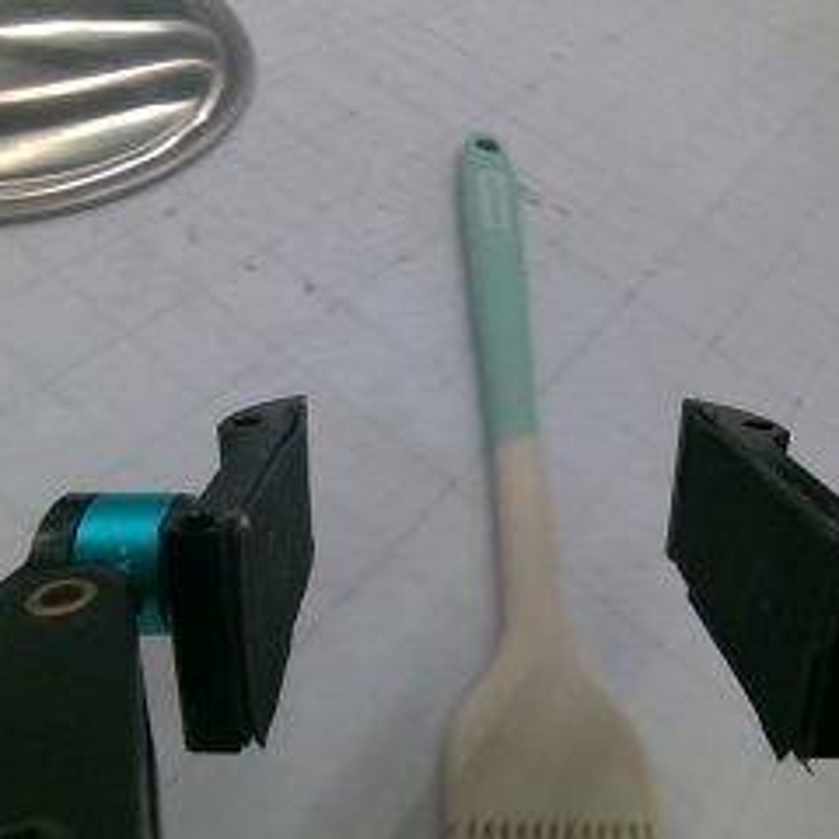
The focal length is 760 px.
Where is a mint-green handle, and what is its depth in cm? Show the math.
Pixel: (487, 183)
Endpoints: (470, 291), (526, 286)
Size in the image = sqrt((526 - 470)^2 + (291 - 286)^2) = 56 px
True size: about 1.4 cm
Depth = focal length * true size / size in the image = 760 * 1.4 / 56 = 19.0 cm
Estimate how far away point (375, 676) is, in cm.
12.6
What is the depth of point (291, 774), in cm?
11.5
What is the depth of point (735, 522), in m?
0.086
